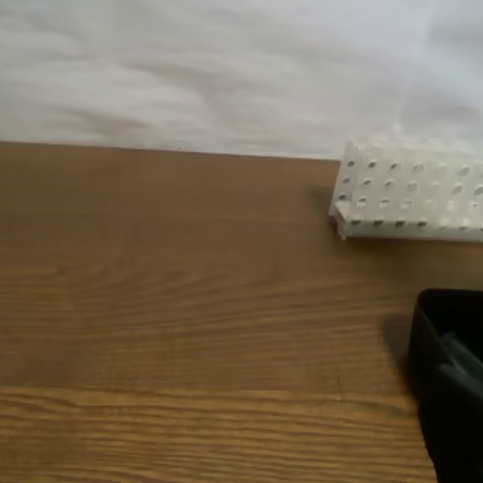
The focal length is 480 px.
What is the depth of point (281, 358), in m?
0.334
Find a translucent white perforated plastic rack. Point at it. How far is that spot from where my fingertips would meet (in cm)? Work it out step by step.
Where the fingertips would meet: at (184, 394), depth ≈ 9.7 cm
Translucent white perforated plastic rack: at (422, 187), depth ≈ 45.5 cm
Forward = object depth - fingertip depth = 45.5 - 9.7 = 35.8 cm
Right of the fingertips ≈ 22.6 cm
Down from the fingertips ≈ -6.4 cm
Total distance = √(forward² + right² + down²) = √(35.8² + 22.6² + (-6.4)²) = 42.8 cm
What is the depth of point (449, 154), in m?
0.450
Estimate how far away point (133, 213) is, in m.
0.490
